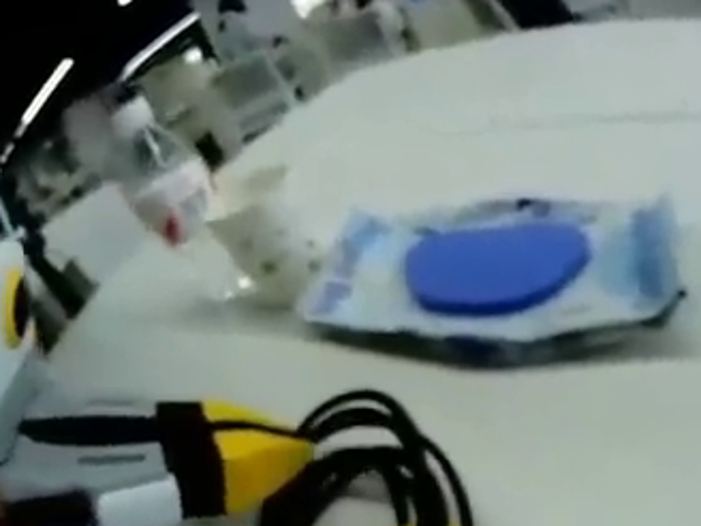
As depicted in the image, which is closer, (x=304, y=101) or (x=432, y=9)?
(x=304, y=101)

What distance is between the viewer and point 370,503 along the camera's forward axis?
16.8 centimetres

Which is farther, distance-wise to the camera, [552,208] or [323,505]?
[552,208]

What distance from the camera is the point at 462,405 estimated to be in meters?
0.189

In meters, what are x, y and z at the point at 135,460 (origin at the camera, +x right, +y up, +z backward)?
(-0.077, -0.064, -0.133)

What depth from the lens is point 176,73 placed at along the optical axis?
499.2 cm

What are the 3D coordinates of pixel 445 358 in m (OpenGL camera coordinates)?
(0.046, -0.047, -0.216)

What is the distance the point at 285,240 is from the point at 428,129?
28.0cm

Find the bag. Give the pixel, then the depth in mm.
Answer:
(496, 270), 234 mm

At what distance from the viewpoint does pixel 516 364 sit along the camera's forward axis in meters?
0.193

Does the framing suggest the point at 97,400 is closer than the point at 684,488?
No

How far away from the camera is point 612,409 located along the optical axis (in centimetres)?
15.2

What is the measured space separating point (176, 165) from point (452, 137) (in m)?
0.272

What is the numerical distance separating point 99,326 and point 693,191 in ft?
1.942

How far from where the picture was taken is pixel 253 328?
1.033 feet

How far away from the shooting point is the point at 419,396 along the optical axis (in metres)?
0.204

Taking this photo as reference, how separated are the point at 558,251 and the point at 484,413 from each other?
10.1cm

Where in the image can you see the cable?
(357,473)

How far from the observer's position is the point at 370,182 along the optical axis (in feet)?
1.427
